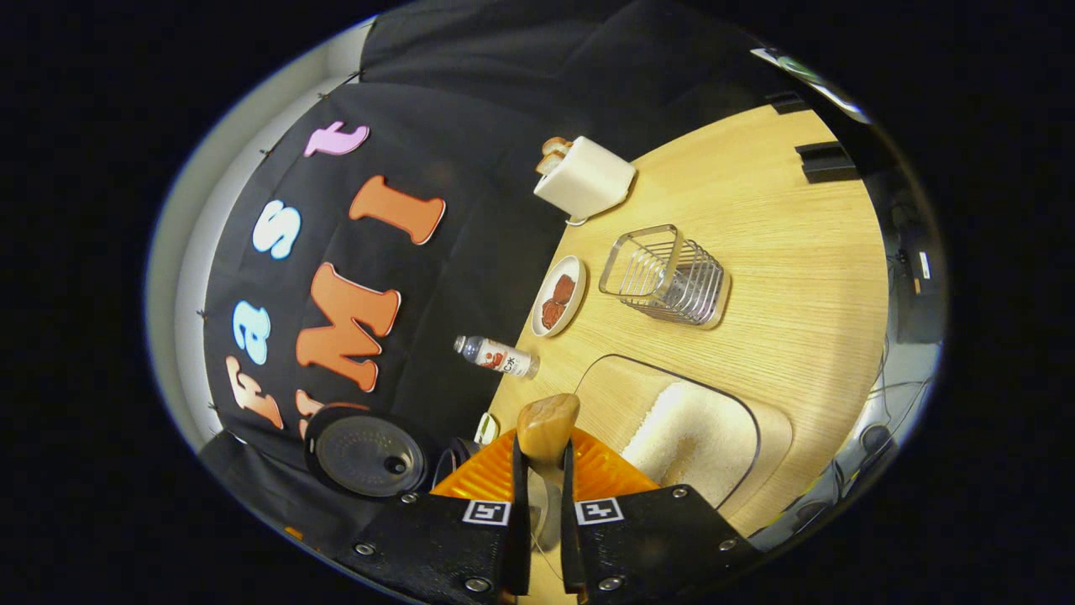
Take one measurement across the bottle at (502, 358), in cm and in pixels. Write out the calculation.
Actual size ≈ 19.4 cm
Edges: (455, 342), (537, 371)
Apparent size = √((537 - 455)² + (371 - 342)²) = 87 px
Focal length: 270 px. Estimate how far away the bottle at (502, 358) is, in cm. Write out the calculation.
Depth = focal length × actual size / apparent size = 270 × 19.4 / 87 = 60.2 cm
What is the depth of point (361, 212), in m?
0.631
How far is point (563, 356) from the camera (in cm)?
54.2
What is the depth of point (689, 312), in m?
0.239
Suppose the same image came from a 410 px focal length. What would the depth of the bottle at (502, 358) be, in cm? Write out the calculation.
Depth = focal length × actual size / apparent size = 410 × 19.4 / 87 = 91.4 cm
